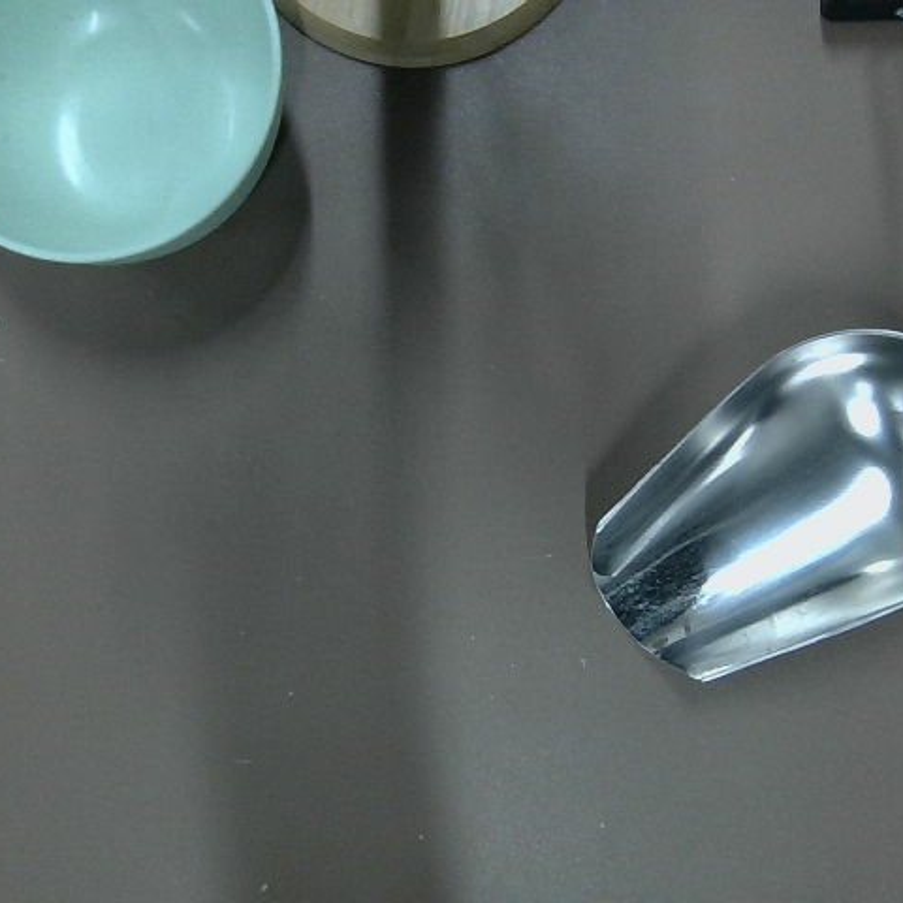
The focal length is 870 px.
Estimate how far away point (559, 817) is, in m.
0.336
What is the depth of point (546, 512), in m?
0.341
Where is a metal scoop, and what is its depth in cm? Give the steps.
Location: (839, 490)
Edge pixels: (788, 349), (898, 607)
Size in pixels = √((898 − 788)² + (607 − 349)²) = 280 px
True size ≈ 9.9 cm
Depth = focal length × true size / size in pixels = 870 × 9.9 / 280 = 30.8 cm
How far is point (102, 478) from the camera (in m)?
0.348
